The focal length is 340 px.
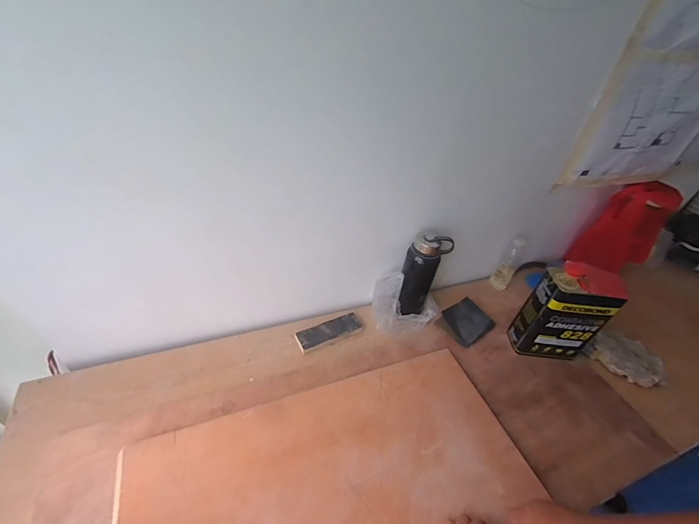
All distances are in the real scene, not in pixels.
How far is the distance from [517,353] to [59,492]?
1.00 m

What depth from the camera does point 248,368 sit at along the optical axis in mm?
795

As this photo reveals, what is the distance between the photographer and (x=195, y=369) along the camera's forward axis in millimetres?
774

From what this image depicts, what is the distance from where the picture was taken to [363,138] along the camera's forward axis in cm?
94.8

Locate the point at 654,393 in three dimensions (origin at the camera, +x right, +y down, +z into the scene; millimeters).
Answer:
(768, 330, 849)

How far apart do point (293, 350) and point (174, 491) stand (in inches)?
13.88

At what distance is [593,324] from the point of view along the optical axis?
2.612 ft

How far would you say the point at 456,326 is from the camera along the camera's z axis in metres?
0.92

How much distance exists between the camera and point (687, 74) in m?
0.79

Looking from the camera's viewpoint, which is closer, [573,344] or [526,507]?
[526,507]

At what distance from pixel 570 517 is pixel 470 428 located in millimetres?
254

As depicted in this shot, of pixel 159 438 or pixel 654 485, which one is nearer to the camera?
pixel 159 438

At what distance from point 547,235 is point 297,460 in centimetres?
100.1

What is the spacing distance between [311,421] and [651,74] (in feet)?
3.52

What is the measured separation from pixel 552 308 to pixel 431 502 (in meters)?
0.49

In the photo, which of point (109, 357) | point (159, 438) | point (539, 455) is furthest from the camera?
point (109, 357)

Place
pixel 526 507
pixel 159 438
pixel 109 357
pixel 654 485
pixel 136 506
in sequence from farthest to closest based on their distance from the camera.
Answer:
pixel 654 485 > pixel 109 357 > pixel 159 438 > pixel 136 506 > pixel 526 507

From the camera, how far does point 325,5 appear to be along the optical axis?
71.6 centimetres

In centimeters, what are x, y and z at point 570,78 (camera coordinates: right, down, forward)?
(48.9, -40.8, 74.8)

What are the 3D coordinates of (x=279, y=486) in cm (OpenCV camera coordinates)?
(-12.4, 40.0, 60.0)

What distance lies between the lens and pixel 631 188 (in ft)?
3.10

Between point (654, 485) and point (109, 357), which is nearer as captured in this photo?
point (109, 357)

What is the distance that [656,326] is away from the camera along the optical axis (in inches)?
40.46
